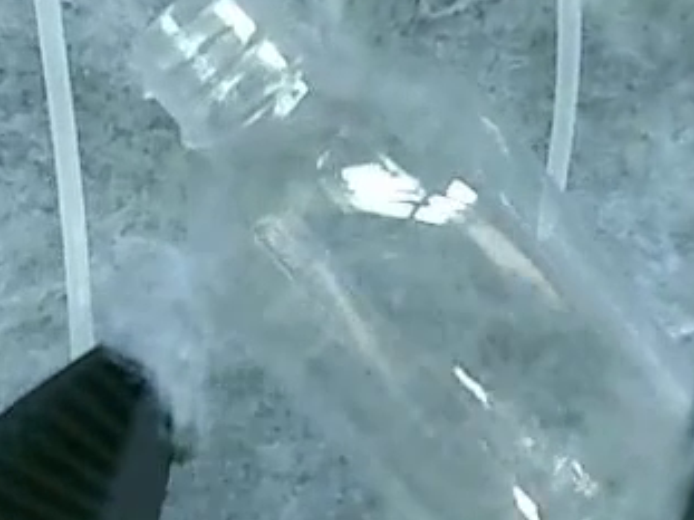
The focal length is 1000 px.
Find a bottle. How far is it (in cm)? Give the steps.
Pixel: (507, 315)
Edges: (309, 409), (548, 188)
Span in the image = √((548 - 309)² + (409 - 188)²) = 326 px
Physical span ≈ 4.9 cm
Distance from the camera = focal length × physical span / span in the image = 1000 × 4.9 / 326 = 15.0 cm
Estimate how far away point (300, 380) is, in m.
0.153
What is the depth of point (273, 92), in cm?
14.0
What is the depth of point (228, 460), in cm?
15.5
